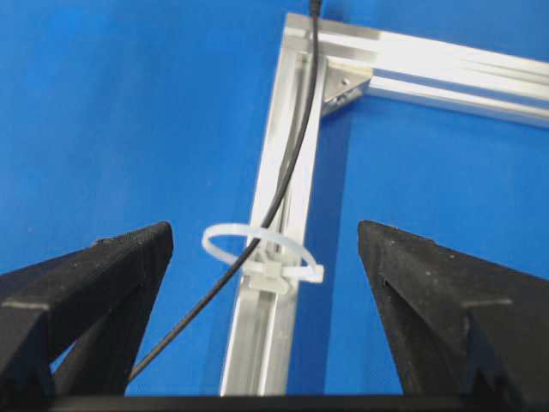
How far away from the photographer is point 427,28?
388 mm

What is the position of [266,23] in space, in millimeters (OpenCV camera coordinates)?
(-3, -129, 379)

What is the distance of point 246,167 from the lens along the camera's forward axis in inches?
12.99

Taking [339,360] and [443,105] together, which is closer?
[339,360]

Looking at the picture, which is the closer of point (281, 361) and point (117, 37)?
point (281, 361)

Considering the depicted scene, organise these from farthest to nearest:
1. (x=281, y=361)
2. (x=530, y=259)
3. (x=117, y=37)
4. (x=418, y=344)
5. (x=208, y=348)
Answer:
(x=117, y=37), (x=530, y=259), (x=208, y=348), (x=281, y=361), (x=418, y=344)

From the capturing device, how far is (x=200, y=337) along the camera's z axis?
0.285 m

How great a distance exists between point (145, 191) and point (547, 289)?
0.255 m

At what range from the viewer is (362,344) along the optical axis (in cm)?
29.3

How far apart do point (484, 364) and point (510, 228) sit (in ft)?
0.926

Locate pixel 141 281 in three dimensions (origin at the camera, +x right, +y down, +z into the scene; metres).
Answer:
(-0.030, 0.016, 0.130)

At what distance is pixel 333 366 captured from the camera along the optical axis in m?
0.286

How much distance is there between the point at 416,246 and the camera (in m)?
0.118

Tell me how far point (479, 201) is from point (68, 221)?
23.9 cm

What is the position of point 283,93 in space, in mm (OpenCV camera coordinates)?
(7, -70, 321)

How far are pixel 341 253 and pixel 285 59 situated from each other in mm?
121

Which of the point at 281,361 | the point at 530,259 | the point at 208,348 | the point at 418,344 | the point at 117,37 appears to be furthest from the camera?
the point at 117,37

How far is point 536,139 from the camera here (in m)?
0.362

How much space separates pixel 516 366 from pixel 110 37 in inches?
13.66

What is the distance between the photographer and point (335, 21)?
13.66 inches

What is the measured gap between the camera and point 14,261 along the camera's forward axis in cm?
29.0

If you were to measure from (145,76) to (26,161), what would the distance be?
0.089 m
